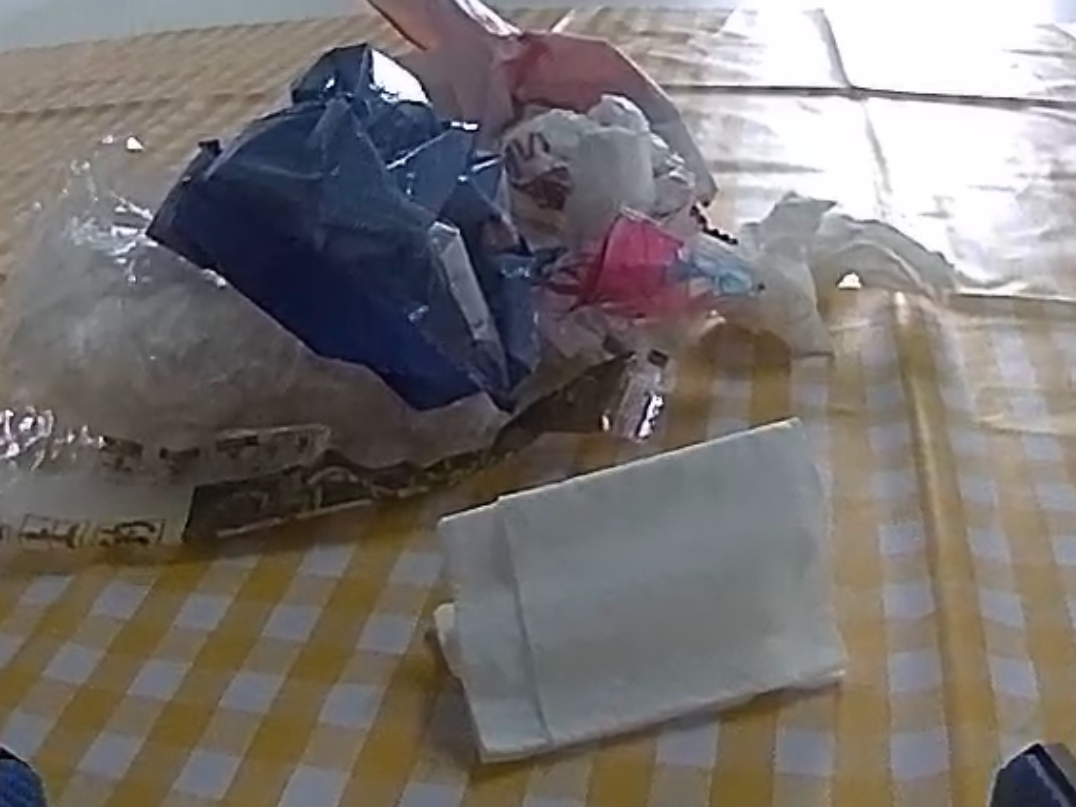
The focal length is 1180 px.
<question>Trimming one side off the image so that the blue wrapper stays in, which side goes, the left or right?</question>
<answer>Right</answer>
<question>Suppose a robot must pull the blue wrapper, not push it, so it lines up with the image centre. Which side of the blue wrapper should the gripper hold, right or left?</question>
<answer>Right</answer>
